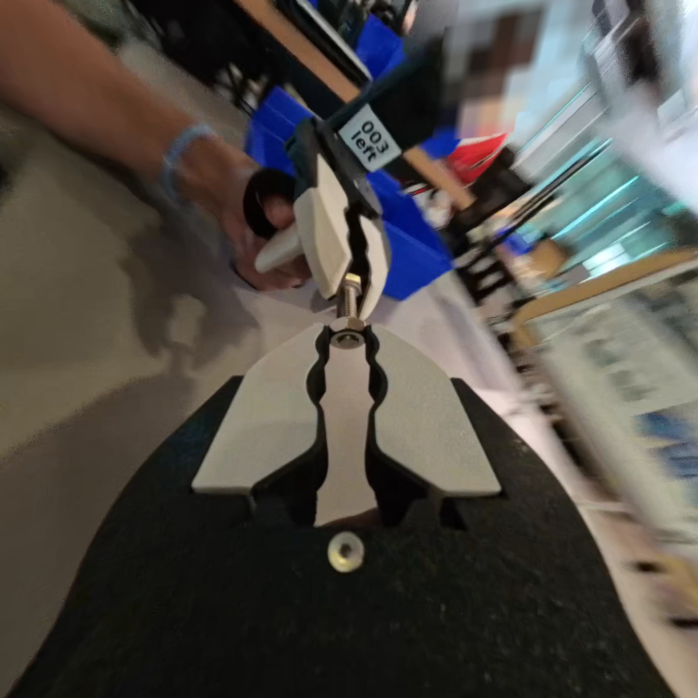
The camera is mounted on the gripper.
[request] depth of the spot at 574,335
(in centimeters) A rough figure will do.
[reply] 36
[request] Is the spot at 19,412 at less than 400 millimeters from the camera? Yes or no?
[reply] Yes.
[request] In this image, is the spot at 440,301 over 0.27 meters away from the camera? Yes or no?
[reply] Yes.
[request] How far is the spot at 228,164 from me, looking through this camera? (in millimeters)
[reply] 247
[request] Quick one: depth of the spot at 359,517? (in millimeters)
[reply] 229
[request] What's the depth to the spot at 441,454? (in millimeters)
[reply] 70
